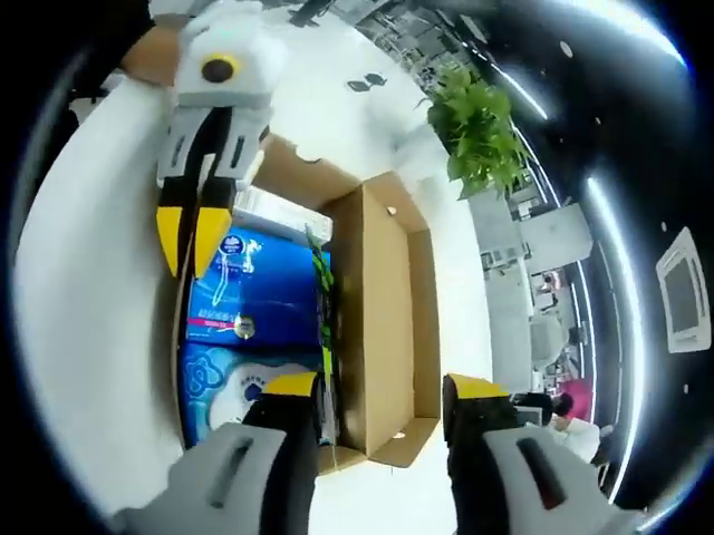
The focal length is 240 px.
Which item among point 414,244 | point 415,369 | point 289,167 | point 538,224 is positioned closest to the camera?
point 289,167

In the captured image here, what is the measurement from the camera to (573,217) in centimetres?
360.4

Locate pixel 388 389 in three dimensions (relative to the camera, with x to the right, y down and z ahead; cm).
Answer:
(1.6, 12.8, 23.6)

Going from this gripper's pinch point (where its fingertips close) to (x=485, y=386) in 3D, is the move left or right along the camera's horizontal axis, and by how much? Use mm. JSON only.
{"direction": "right", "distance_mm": 37}

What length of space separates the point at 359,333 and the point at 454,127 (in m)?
0.50

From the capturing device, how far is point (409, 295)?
1.140 ft

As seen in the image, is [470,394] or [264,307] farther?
[264,307]

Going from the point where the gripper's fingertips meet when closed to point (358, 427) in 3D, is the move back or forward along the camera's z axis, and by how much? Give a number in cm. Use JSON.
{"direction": "forward", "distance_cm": 5.4}

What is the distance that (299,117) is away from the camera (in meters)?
0.34

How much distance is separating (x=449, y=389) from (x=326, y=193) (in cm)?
24.6

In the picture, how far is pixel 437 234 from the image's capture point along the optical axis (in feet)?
2.08

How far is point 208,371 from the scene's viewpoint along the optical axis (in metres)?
0.13

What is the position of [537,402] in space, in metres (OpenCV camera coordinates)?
(1.602, 1.284, 1.648)

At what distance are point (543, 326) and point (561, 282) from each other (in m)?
3.05

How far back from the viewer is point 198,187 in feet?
0.38

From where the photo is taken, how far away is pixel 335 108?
426 millimetres

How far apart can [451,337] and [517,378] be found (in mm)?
512

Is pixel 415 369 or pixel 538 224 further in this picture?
pixel 538 224

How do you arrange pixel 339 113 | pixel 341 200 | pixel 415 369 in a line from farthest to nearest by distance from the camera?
1. pixel 339 113
2. pixel 415 369
3. pixel 341 200

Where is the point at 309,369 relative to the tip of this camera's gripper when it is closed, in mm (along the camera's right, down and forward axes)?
(-67, 28, 59)

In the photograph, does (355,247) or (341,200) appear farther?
(341,200)

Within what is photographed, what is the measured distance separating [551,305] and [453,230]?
192.34 inches

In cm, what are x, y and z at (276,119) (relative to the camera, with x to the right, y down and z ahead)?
(-16.0, -24.9, 29.9)

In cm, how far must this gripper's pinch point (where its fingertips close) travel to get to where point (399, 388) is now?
16.4

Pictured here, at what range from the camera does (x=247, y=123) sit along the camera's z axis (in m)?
0.13

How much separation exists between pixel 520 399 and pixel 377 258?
2.54 meters

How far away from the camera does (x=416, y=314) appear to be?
34.4 centimetres
